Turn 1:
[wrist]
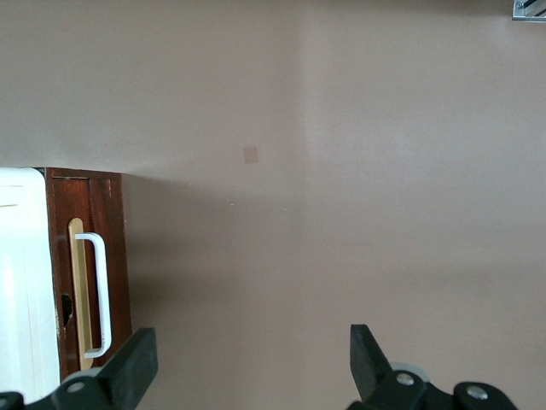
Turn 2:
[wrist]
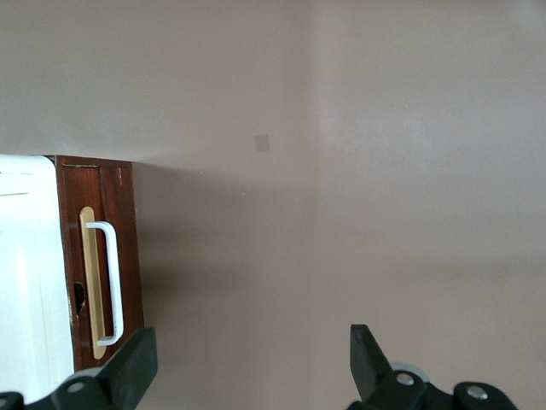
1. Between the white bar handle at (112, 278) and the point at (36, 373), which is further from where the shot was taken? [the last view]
The white bar handle at (112, 278).
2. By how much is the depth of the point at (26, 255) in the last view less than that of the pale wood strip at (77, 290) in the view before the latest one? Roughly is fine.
101 mm.
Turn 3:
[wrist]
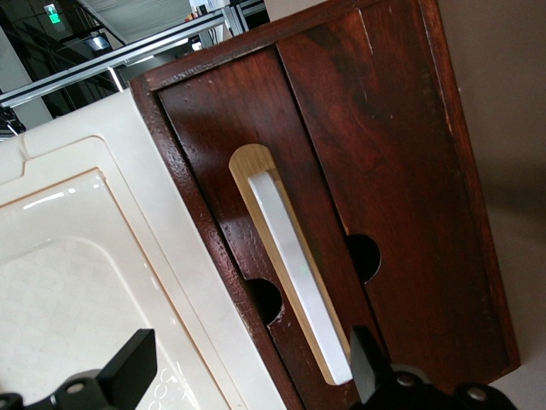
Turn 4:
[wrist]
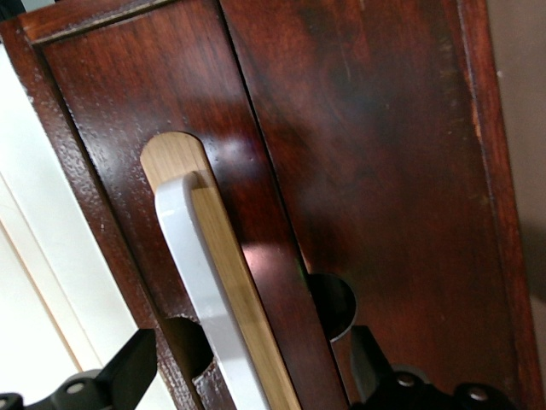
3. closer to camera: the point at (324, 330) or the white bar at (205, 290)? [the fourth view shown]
The white bar at (205, 290).
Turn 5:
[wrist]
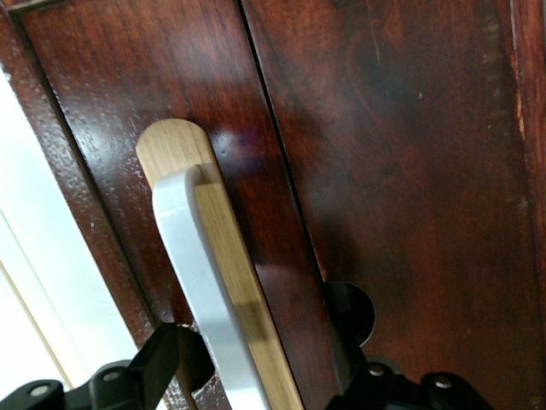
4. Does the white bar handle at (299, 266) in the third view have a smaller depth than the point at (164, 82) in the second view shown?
Yes.
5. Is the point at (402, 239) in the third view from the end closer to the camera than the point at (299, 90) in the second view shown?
Yes.
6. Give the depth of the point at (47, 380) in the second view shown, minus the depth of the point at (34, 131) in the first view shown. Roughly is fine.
-223 mm.
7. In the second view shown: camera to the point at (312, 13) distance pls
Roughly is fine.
561 mm.
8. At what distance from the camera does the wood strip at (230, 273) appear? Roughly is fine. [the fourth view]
161 mm.
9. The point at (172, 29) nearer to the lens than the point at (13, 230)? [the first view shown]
No.
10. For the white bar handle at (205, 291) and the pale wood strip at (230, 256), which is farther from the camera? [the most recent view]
The pale wood strip.
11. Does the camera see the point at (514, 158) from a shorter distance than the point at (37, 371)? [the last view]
Yes.
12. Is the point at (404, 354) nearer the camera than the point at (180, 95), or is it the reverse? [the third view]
The point at (180, 95).
